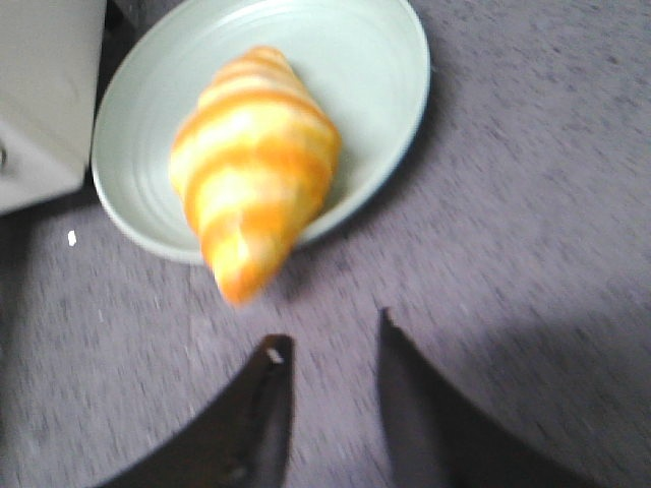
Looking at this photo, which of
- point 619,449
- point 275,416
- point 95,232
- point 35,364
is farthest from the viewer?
point 95,232

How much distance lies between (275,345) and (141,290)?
0.191 m

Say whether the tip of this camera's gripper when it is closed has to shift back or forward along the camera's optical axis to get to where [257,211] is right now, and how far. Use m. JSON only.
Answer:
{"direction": "forward", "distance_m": 0.089}

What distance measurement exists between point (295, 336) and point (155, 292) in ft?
0.284

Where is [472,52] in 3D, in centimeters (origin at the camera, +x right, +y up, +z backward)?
(8.4, 10.1, -28.3)

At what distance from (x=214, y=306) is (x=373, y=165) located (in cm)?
10.8

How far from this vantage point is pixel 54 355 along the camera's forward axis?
272 mm

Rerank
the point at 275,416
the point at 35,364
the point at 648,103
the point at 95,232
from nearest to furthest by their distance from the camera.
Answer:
the point at 275,416 < the point at 648,103 < the point at 35,364 < the point at 95,232

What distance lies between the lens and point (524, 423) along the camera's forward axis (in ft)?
0.637

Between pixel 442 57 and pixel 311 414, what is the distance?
20.5 cm

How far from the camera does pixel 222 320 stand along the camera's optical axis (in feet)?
0.827

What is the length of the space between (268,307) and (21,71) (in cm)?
16.8

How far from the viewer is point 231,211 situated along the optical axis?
8.10 inches

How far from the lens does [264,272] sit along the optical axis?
0.681 ft

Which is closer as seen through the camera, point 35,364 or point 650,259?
point 650,259

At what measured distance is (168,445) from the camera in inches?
2.82

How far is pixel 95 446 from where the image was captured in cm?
24.1

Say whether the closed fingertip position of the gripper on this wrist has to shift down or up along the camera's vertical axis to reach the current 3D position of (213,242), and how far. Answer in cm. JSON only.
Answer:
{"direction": "up", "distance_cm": 2.8}

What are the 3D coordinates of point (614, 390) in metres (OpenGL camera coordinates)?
(0.110, -0.060, -0.190)

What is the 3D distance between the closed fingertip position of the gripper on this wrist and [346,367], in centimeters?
11.1

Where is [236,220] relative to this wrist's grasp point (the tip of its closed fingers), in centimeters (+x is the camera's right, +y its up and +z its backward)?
(-3.8, 3.7, -8.8)

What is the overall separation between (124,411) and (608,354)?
21.7 cm

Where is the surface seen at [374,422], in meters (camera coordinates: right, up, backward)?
(0.022, -0.080, -0.210)

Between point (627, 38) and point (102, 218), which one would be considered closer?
point (627, 38)

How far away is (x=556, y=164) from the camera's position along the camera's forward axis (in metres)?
0.238

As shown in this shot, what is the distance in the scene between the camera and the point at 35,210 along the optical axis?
0.327m

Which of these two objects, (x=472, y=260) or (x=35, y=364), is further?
(x=35, y=364)
